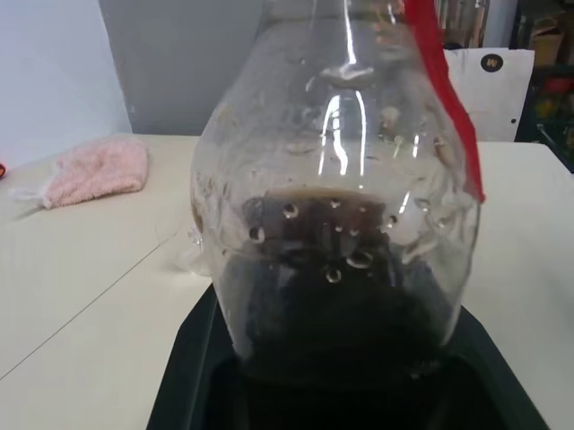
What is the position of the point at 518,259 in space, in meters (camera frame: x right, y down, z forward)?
(0.174, 0.031, 0.262)

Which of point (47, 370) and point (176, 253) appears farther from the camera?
point (176, 253)

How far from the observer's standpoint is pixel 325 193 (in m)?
0.08

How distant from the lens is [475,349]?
0.07 m

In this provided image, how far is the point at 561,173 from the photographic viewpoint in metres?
0.40

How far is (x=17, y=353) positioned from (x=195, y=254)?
136mm

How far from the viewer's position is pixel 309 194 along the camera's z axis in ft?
0.26

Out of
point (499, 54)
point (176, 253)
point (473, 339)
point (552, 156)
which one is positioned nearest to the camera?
point (473, 339)

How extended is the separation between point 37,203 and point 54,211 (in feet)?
0.13

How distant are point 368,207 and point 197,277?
22.4 cm

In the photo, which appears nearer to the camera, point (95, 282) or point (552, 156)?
point (95, 282)

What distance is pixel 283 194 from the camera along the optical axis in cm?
7.9

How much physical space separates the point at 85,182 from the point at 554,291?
0.50 metres

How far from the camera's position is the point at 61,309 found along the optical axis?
0.26m

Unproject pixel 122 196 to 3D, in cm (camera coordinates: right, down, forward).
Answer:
(-20.3, -2.6, 43.7)

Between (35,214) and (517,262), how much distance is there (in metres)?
0.49

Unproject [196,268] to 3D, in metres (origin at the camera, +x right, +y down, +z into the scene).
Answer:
(-0.073, 0.042, 0.291)

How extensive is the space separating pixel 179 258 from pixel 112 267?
0.06 meters

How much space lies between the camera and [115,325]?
0.24 m

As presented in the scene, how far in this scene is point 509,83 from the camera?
911 millimetres

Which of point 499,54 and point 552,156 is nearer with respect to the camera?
point 552,156

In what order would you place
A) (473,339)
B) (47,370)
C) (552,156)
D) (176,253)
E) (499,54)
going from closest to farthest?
(473,339)
(47,370)
(176,253)
(552,156)
(499,54)

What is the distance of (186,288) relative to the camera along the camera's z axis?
271mm
